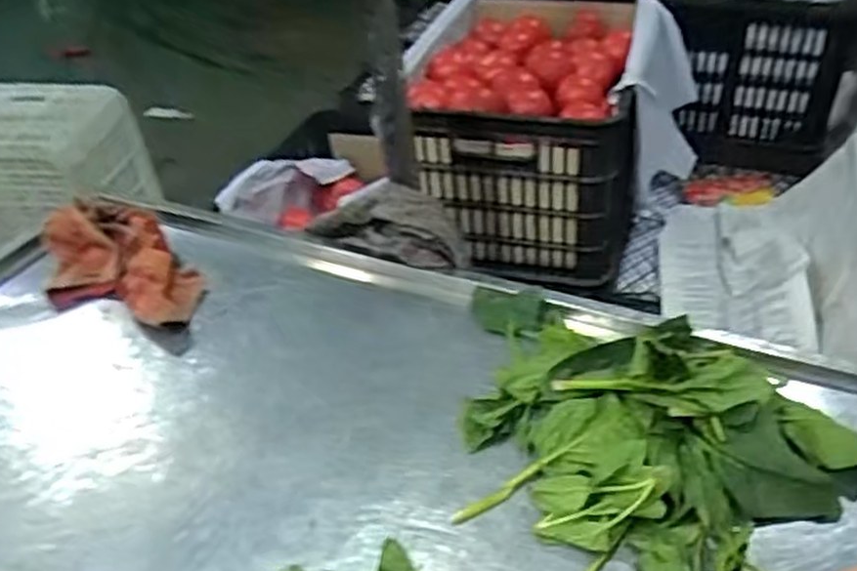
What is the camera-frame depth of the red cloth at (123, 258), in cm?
88.7
